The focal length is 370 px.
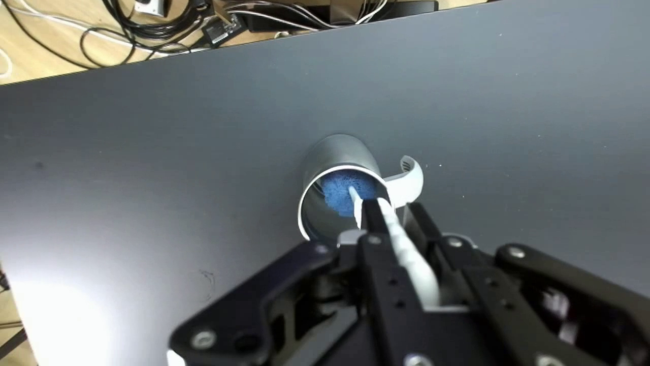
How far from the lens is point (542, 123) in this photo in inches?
20.88

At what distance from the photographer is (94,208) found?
1.875ft

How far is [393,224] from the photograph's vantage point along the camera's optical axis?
0.155 m

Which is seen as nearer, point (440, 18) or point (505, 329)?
point (505, 329)

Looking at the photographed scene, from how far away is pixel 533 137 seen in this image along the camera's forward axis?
1.756 feet

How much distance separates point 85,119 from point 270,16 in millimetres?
802

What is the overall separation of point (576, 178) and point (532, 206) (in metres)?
0.073

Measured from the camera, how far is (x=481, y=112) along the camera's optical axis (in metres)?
0.528

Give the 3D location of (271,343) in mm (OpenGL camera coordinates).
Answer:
(-13, -37, -86)

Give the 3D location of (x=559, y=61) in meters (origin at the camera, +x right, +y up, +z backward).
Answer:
(0.319, 0.168, -0.511)

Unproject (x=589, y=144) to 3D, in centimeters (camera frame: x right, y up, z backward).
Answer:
(37.8, 5.8, -53.7)

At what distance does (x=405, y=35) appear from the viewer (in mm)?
505

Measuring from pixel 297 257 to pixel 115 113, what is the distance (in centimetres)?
52.9

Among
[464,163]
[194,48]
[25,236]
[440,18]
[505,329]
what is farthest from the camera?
[194,48]

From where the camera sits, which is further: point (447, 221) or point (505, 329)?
point (447, 221)

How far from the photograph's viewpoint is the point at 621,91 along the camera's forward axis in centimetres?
51.9

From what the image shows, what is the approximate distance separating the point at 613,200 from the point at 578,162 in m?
0.084

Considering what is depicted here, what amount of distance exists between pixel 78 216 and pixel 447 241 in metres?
0.617

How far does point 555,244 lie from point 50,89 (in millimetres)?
781

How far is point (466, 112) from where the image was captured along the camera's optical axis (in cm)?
52.8

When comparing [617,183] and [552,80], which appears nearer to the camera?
[552,80]

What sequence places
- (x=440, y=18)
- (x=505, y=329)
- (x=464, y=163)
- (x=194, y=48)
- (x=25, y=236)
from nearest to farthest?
(x=505, y=329) < (x=440, y=18) < (x=464, y=163) < (x=25, y=236) < (x=194, y=48)

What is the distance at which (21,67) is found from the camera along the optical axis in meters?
1.276
